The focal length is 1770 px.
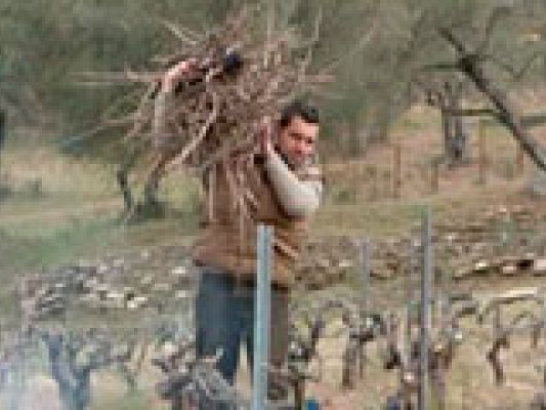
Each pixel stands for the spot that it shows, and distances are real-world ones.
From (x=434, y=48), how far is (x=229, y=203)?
2177 centimetres

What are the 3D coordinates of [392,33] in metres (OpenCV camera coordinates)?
(1.73, -2.48, 25.53)

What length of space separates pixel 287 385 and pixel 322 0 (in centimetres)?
1638

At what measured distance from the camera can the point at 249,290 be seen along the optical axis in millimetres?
7300

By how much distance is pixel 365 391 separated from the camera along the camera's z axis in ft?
34.3

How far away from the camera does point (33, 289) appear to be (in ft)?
67.5

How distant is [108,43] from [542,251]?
10.3 metres

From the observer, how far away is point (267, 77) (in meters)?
7.19

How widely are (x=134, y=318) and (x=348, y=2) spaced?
8816mm

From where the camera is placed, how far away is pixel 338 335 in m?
11.6

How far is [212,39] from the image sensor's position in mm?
7329

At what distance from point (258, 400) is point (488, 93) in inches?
902

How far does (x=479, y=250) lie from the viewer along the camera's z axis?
17883 mm

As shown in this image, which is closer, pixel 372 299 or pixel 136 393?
pixel 136 393

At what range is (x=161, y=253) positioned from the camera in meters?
22.2

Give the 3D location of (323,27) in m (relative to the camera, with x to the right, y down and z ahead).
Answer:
(0.67, -2.39, 23.78)

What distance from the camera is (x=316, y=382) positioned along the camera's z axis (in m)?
10.1

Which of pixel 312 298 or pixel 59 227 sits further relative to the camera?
pixel 59 227

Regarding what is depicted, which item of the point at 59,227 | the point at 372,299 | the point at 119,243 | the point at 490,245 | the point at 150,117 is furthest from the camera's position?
the point at 59,227

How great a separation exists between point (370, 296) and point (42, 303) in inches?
253

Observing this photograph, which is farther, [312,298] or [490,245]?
[490,245]

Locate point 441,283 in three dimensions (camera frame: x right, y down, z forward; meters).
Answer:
(1.37, 0.64, 14.45)

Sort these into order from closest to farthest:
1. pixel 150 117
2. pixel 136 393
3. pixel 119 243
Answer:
1. pixel 150 117
2. pixel 136 393
3. pixel 119 243
